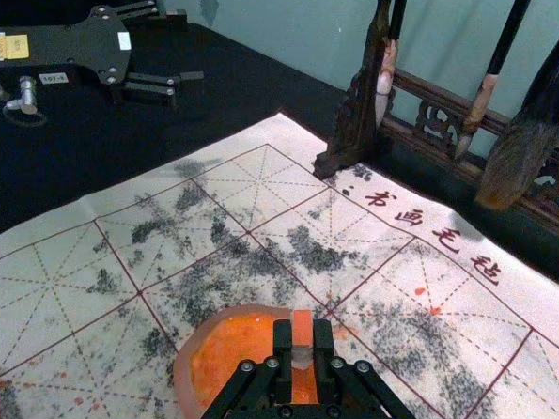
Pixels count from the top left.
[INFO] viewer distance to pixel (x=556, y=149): 0.224 m
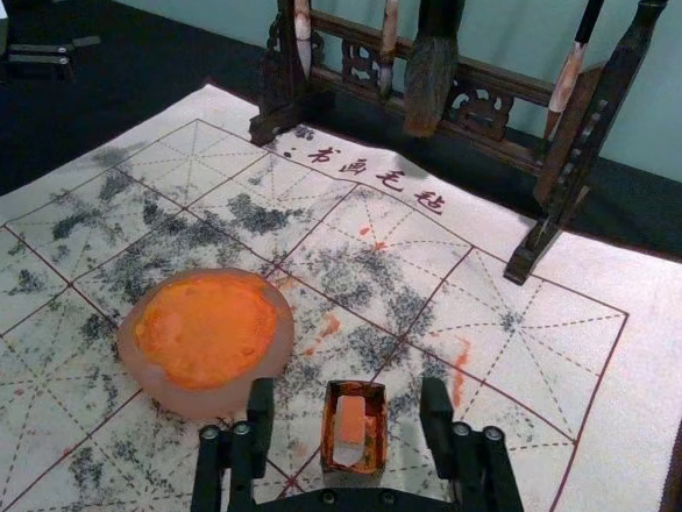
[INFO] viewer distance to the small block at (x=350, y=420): 0.206 m
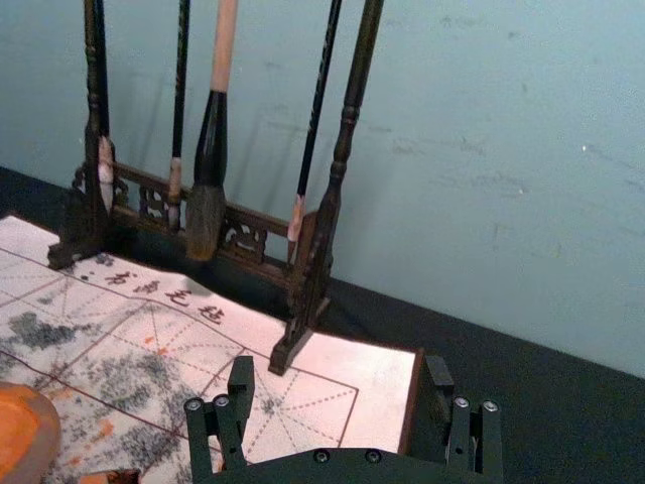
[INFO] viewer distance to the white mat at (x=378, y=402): 0.303 m
